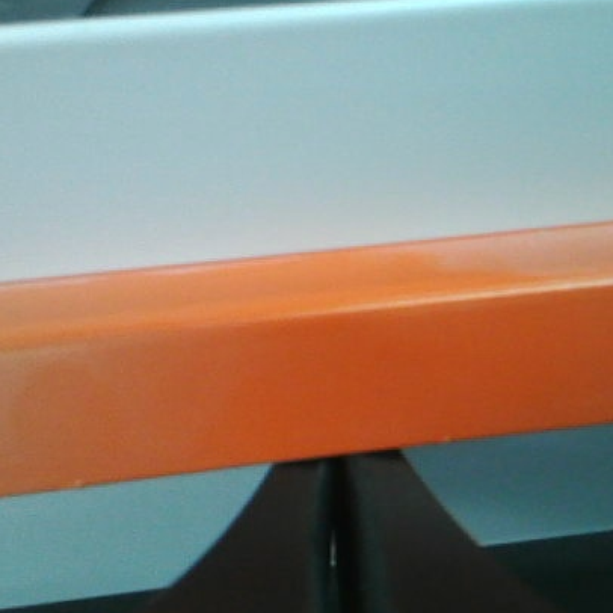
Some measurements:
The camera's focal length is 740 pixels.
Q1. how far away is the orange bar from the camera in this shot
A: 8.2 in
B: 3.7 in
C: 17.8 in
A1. B

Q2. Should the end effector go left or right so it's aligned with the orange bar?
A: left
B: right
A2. A

